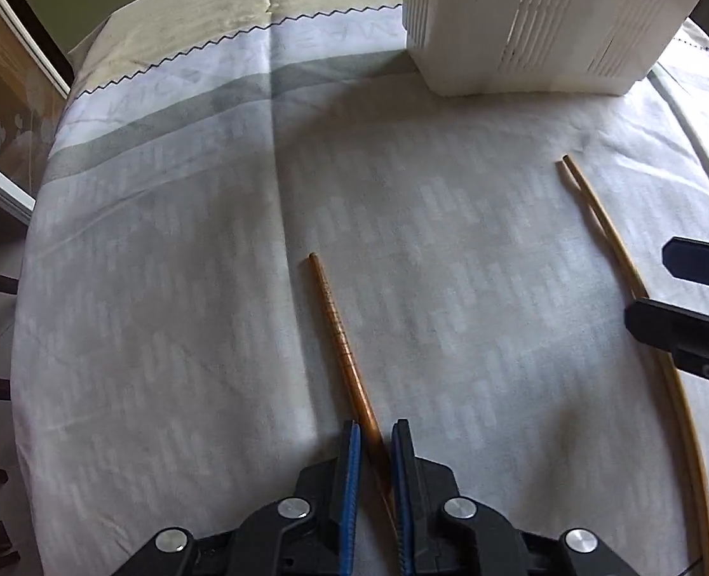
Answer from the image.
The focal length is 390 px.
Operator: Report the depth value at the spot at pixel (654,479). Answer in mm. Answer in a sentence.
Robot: The spot at pixel (654,479) has a depth from the camera of 110 mm.
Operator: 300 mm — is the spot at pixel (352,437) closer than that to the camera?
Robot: yep
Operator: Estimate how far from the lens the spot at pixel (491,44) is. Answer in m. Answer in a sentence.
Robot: The camera sees the spot at pixel (491,44) at a depth of 0.138 m.
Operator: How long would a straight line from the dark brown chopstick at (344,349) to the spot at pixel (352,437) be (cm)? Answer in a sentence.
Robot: The spot at pixel (352,437) lies at a distance from the dark brown chopstick at (344,349) of about 3.2 cm.
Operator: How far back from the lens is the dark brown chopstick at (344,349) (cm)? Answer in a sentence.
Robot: The distance from the camera to the dark brown chopstick at (344,349) is 13.2 cm.
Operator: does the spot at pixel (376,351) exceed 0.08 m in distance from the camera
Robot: yep
